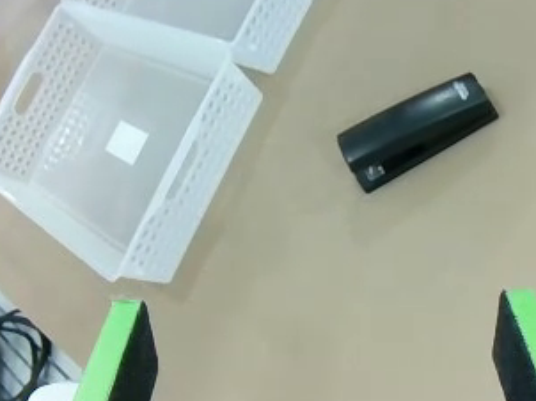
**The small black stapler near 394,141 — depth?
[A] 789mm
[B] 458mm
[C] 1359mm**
[B] 458mm

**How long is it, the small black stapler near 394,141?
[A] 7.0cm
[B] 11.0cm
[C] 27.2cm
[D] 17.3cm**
[B] 11.0cm

